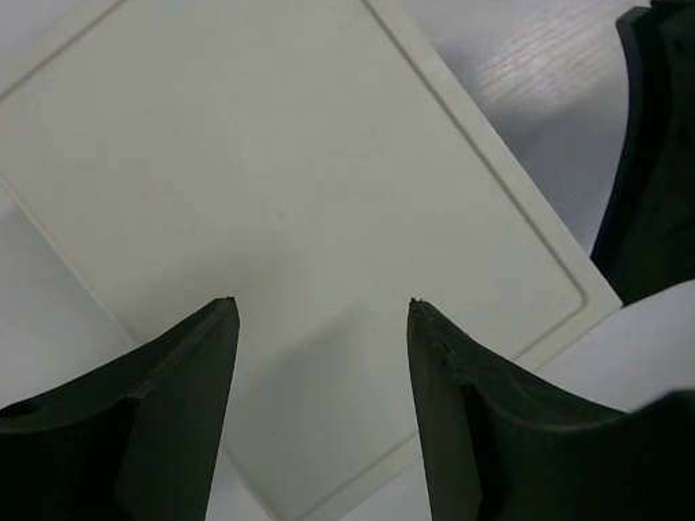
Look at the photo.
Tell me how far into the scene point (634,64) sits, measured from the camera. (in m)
0.227
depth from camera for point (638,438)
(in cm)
4.1
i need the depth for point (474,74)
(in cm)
36.5
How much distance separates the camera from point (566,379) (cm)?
38.4
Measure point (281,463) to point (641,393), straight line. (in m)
0.291
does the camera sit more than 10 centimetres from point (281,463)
yes
